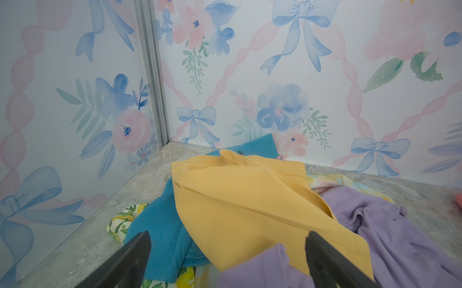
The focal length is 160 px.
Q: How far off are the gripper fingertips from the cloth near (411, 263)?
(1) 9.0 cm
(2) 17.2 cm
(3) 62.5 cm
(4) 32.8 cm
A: 4
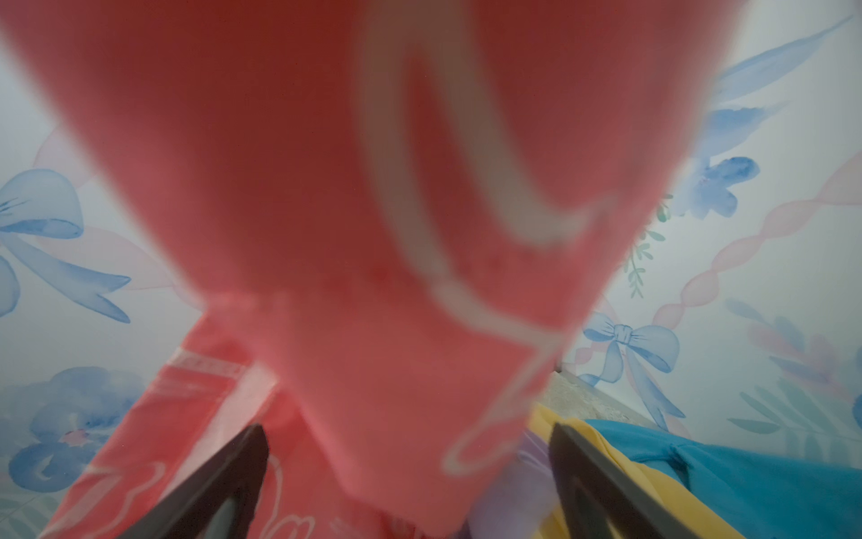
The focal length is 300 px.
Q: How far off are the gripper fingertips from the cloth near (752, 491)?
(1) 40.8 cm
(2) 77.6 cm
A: 1
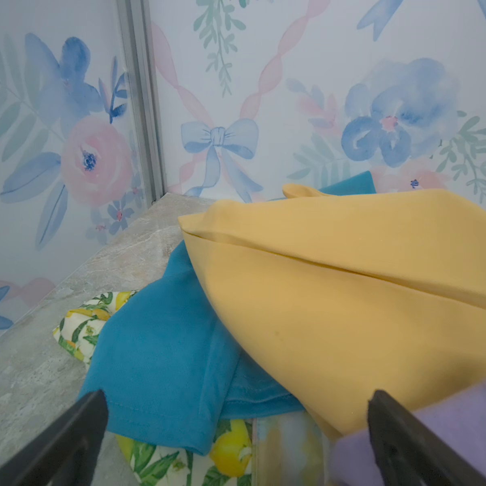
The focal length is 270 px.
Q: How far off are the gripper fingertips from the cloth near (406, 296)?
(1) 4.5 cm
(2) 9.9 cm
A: 2
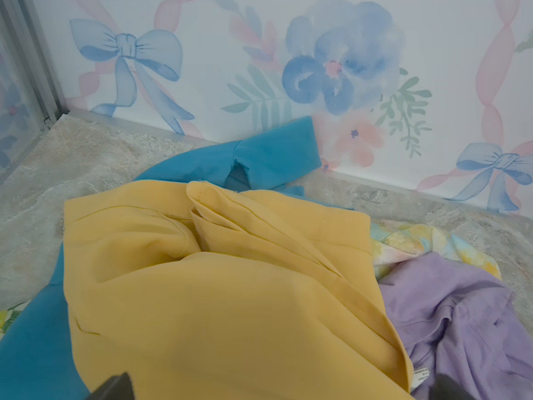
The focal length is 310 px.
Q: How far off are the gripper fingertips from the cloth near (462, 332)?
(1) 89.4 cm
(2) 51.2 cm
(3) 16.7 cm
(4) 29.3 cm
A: 4
